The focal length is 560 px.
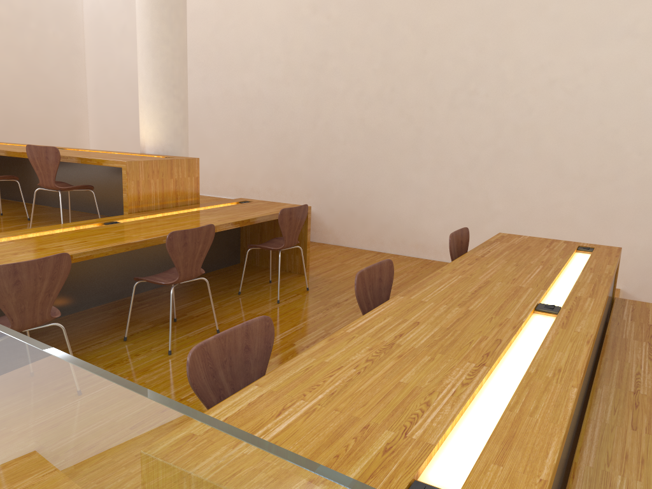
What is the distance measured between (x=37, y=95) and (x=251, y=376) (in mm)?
6877

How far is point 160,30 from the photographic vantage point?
4777 millimetres

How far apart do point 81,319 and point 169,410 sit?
292 centimetres

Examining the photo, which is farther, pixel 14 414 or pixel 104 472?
pixel 14 414

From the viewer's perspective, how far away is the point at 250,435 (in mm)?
955

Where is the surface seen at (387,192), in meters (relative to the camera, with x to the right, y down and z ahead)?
(0.63, -0.53, 5.82)

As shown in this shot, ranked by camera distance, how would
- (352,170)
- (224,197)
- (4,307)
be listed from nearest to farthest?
(4,307) → (352,170) → (224,197)

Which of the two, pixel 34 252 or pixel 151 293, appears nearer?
pixel 34 252

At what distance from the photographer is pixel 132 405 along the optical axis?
1.10m

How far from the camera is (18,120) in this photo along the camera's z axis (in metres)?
7.03

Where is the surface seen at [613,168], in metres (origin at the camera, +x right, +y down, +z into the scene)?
(2.42, -0.64, 4.75)

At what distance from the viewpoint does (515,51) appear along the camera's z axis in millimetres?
4984

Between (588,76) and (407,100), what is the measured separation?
1.62 m

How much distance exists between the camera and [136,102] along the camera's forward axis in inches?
291

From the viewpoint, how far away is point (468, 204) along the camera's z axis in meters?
5.42

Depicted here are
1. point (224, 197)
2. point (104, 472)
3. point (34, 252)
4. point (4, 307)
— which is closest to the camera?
point (104, 472)

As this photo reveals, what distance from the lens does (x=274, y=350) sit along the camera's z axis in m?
3.27

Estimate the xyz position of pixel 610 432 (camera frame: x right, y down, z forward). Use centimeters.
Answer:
(98, 65, 194)

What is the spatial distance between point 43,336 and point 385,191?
3.54 m

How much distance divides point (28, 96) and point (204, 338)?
535cm

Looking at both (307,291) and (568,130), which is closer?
(307,291)

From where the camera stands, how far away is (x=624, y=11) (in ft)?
14.9

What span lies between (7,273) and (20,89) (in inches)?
226
